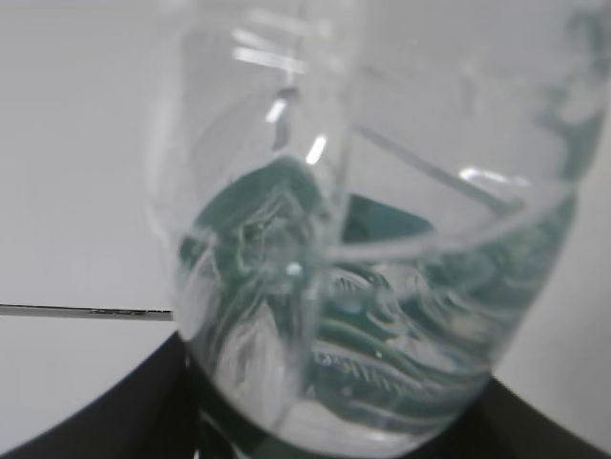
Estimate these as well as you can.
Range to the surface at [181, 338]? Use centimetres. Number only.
10.1

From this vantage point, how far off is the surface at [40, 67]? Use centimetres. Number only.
30.2

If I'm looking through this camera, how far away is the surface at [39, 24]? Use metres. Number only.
0.297

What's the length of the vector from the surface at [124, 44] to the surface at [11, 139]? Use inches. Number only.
4.0

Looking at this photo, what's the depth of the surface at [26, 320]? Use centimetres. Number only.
36.0

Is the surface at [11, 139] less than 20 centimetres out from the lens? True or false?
false

